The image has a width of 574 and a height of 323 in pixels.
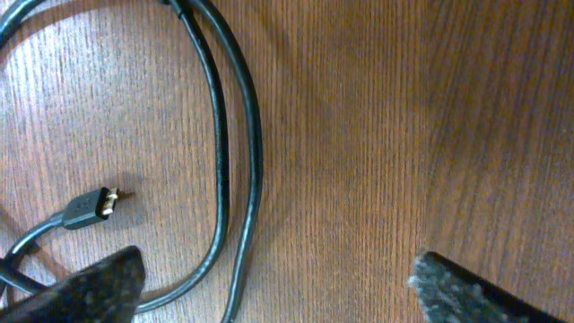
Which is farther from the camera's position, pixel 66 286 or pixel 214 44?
pixel 214 44

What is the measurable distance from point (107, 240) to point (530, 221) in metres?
0.205

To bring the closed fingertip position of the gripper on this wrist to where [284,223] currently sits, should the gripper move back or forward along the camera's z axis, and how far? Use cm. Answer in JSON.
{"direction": "forward", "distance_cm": 4.5}

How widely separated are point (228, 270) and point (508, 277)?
0.440 feet

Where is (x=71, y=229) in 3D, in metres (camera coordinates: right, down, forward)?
(-0.104, 0.032, 0.138)

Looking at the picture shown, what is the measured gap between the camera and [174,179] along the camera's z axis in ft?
0.463

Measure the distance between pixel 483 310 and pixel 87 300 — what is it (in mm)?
93

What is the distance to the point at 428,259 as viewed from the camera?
3.66 inches

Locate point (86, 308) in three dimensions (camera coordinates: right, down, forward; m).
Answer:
(-0.047, 0.034, 0.067)

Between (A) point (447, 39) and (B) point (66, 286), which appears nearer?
(B) point (66, 286)

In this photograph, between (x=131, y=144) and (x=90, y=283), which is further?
(x=131, y=144)

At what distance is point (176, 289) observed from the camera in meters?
0.143

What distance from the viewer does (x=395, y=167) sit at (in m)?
0.136

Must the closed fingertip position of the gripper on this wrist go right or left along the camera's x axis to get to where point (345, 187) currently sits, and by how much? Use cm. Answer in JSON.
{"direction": "right", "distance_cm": 2.8}

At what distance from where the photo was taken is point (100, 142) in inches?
5.59

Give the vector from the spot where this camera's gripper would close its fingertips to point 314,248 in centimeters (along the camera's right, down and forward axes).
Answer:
(1.4, 0.8, 4.5)

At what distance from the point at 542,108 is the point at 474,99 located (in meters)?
0.031

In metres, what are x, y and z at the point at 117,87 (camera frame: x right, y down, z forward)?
(-0.082, -0.036, 0.140)

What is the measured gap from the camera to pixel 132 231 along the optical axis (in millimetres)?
144

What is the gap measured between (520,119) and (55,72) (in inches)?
8.76

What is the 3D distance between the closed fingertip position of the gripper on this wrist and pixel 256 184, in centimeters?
4.9

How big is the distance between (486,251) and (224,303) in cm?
12.9

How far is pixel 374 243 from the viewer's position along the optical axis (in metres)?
0.139

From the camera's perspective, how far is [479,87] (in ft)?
0.435

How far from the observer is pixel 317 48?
0.135 m
